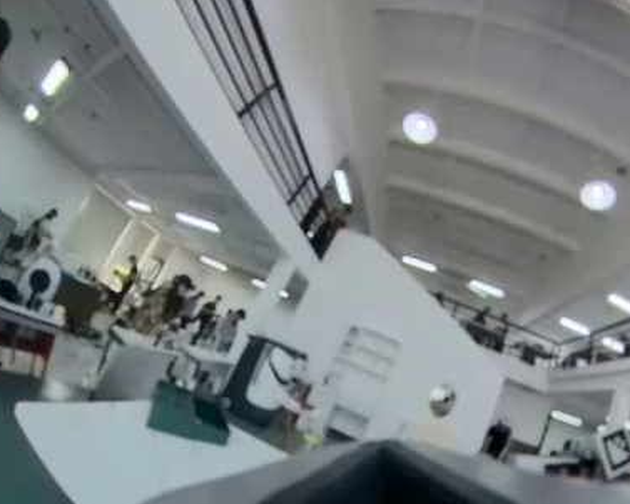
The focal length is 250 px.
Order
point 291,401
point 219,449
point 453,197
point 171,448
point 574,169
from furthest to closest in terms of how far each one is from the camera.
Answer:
point 453,197
point 574,169
point 291,401
point 219,449
point 171,448

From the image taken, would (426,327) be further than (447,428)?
Yes

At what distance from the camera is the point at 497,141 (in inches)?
169.87

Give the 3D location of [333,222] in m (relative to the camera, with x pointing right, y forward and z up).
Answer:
(0.365, 5.319, 0.606)

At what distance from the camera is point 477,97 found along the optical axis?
148.54 inches

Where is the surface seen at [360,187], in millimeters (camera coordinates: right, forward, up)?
(968, 5743, 1470)

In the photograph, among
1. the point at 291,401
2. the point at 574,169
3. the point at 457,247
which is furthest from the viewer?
the point at 457,247

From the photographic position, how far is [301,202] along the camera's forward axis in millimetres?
4316

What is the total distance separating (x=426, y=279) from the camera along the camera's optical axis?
8721mm

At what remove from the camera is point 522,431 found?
366.9 centimetres

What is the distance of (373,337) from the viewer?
391.6 centimetres

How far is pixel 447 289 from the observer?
833.8 centimetres

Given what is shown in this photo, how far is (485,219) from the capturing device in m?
5.705

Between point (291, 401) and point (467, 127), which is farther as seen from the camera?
point (467, 127)

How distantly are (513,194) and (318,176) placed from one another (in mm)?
4447

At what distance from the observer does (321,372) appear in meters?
3.831

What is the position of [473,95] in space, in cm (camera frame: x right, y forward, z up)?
(257.6, 379.8, 297.6)

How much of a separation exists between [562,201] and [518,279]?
3312 mm

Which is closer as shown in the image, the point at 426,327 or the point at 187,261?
the point at 426,327

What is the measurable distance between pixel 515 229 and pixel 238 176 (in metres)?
6.322

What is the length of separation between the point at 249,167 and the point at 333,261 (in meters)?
2.535

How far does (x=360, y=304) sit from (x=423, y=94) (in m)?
4.333

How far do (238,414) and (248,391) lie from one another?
32.3cm
